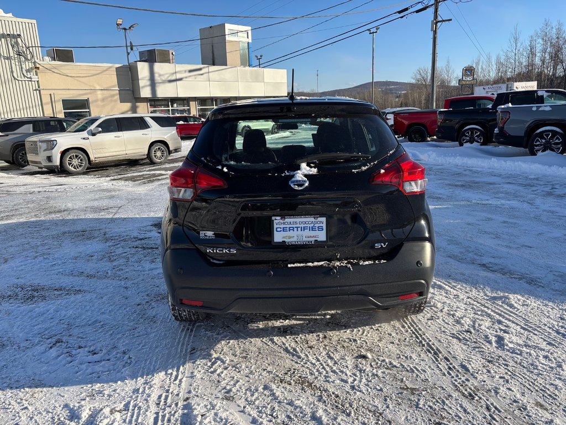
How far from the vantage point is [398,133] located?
1888cm

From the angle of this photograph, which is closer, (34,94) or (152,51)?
(34,94)

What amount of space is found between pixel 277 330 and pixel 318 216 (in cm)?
112

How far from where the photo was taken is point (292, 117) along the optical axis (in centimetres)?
299

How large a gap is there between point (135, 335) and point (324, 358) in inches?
58.5

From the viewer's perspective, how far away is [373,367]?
9.14 feet

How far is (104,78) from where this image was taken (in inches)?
1196

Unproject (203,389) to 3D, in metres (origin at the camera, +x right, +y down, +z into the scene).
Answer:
(-0.50, 1.11, 2.60)

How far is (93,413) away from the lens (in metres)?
2.39

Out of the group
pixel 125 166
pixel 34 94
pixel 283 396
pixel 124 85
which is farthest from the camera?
pixel 124 85

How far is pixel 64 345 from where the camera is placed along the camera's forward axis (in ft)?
10.2

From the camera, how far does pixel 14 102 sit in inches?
955

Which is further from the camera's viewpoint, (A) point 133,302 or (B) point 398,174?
(A) point 133,302

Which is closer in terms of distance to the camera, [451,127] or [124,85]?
[451,127]

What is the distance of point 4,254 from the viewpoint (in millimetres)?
5262

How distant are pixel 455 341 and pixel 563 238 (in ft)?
10.0

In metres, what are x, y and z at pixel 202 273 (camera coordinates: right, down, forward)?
(-0.52, 0.39, 2.69)

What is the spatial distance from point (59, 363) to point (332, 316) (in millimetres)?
2061

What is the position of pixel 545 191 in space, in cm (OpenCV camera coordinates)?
(491, -40, 773)

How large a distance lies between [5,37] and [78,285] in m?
25.6

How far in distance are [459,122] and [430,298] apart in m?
13.0

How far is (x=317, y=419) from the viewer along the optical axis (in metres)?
2.31

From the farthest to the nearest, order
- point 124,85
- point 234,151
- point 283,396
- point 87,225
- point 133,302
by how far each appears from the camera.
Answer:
point 124,85, point 87,225, point 133,302, point 234,151, point 283,396
